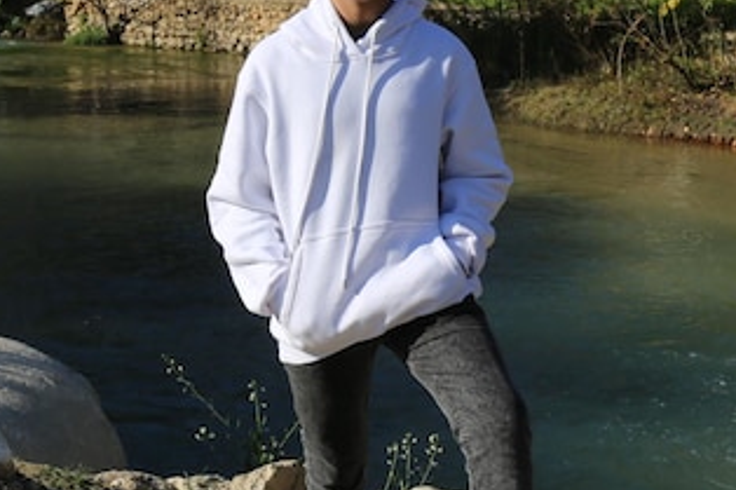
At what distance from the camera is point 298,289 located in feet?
9.40

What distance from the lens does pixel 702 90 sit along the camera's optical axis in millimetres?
18643

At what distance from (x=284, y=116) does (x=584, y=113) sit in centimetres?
1574

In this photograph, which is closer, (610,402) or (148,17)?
(610,402)

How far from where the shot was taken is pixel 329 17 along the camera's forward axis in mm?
2946

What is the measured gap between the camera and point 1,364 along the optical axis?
21.4ft

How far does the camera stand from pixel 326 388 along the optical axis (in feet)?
9.74

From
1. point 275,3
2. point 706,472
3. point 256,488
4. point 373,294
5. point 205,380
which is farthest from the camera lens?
point 275,3

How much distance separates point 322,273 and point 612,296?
754 cm

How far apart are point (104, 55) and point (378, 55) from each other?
2351 centimetres

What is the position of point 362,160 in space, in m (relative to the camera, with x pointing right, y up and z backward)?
(-0.01, 0.17, -2.88)

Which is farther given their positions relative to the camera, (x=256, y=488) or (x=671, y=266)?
(x=671, y=266)

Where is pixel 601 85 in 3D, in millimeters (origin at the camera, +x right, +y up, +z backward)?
(3072, 2101, -19037)

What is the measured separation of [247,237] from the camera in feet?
9.52

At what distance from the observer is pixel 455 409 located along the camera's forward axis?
2848 millimetres

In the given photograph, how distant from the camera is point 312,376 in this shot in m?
2.96

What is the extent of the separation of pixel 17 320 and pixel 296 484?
4.99 m

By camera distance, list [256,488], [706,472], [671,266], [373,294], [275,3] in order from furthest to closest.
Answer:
[275,3], [671,266], [706,472], [256,488], [373,294]

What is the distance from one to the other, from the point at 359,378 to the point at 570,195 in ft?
36.4

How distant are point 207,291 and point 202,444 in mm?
3057

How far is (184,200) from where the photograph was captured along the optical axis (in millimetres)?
13323

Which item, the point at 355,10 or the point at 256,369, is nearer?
the point at 355,10

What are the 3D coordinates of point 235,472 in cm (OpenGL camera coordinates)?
(-63, -109, -696)
